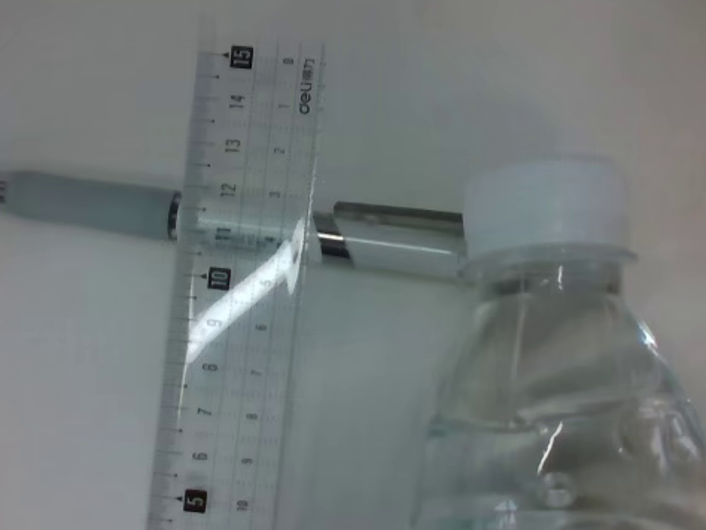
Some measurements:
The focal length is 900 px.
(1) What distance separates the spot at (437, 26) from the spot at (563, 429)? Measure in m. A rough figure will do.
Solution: distance from the spot at (437, 26) to the spot at (563, 429) is roughly 0.10 metres
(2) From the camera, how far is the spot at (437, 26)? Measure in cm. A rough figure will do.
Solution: The distance between the lens and the spot at (437, 26) is 22 centimetres.
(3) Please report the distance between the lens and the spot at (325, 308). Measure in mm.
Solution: From where the picture was taken, the spot at (325, 308) is about 206 millimetres away.
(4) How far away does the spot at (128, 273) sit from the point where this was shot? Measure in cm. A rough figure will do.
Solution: From the viewpoint of this photo, the spot at (128, 273) is 21 centimetres away.
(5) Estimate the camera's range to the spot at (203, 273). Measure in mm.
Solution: The z-distance from the camera to the spot at (203, 273) is 207 millimetres.
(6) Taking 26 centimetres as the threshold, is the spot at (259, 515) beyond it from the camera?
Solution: no
